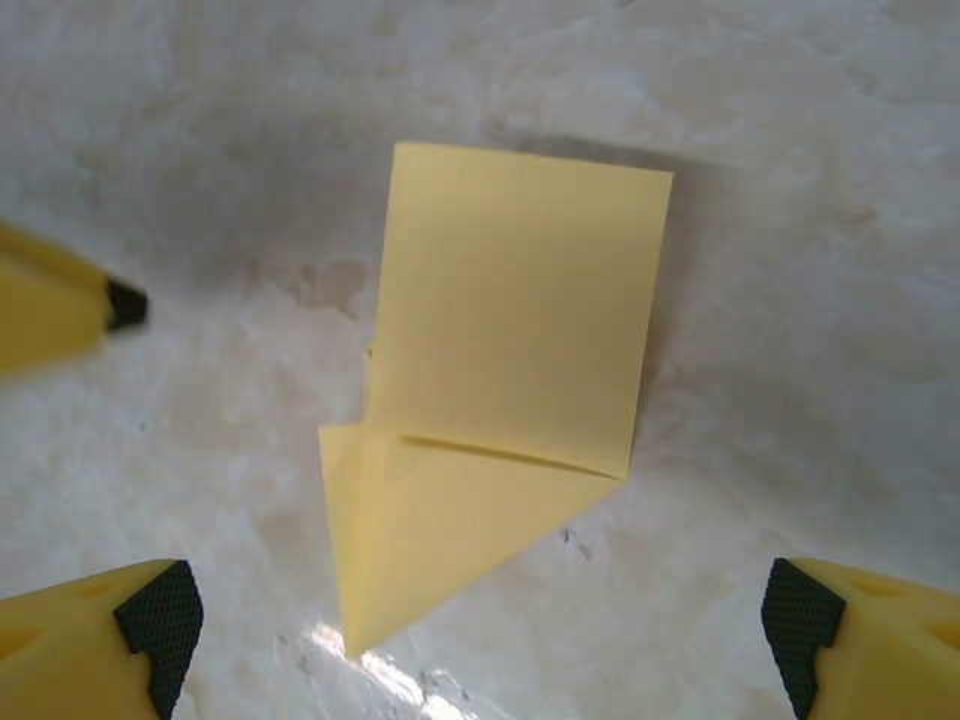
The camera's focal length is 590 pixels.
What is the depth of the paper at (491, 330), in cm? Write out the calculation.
Actual size: about 16.1 cm
Endpoints: (453, 592), (518, 155)
Size in pixels = sqrt((518 - 453)^2 + (592 - 155)^2) = 442 px
Distance from the camera = focal length * actual size / size in pixels = 590 * 16.1 / 442 = 21.5 cm
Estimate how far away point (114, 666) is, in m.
0.074
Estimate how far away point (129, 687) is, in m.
0.077
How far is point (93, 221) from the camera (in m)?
0.361
